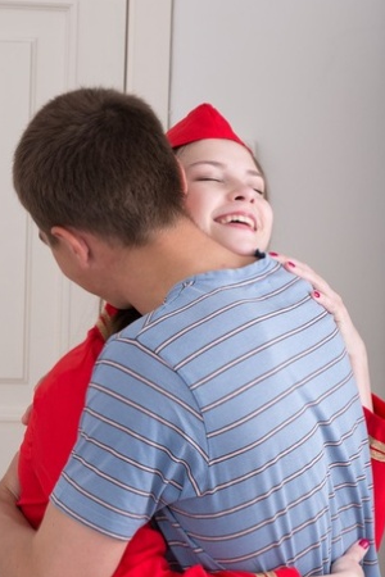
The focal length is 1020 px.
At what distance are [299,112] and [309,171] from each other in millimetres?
144

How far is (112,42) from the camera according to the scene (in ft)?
8.05

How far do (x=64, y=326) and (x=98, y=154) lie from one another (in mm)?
1466

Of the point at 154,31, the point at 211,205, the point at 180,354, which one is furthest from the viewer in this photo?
the point at 154,31

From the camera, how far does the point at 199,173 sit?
1.27m

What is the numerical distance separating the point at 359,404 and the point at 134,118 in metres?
0.40

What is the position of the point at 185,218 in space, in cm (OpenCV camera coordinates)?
(-1, -7, 109)

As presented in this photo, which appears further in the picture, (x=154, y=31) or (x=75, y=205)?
(x=154, y=31)

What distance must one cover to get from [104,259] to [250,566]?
348 mm

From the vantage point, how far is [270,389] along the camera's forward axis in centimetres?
99

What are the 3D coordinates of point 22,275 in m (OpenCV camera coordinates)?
(-0.41, -0.03, 2.47)

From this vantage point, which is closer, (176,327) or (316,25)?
(176,327)

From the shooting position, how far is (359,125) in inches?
98.2

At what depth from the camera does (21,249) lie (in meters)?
2.46

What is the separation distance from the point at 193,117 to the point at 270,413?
493mm

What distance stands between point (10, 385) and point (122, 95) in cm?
148

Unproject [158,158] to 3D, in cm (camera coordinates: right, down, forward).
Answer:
(-4, -14, 106)

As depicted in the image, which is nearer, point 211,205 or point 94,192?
point 94,192

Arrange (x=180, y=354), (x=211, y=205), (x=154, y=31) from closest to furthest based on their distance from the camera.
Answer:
(x=180, y=354) → (x=211, y=205) → (x=154, y=31)

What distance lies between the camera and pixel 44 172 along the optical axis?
105 cm

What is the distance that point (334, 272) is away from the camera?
8.19 ft

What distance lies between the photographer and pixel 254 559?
3.31 ft

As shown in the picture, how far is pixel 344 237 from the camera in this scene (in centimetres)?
249
